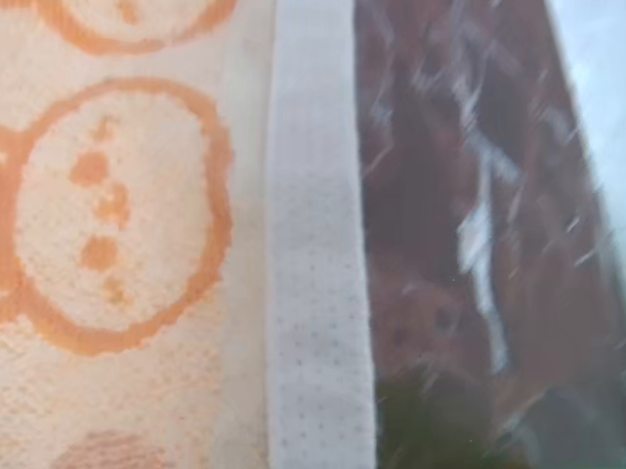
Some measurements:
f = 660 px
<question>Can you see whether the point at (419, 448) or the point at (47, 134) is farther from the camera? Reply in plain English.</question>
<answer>The point at (419, 448) is further away.</answer>
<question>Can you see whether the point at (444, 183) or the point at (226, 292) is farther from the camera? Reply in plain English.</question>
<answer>The point at (444, 183) is further away.</answer>
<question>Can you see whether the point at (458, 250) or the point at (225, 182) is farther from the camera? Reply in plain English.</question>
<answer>The point at (458, 250) is further away.</answer>
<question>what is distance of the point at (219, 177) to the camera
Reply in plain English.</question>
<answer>It's about 126 millimeters away.</answer>
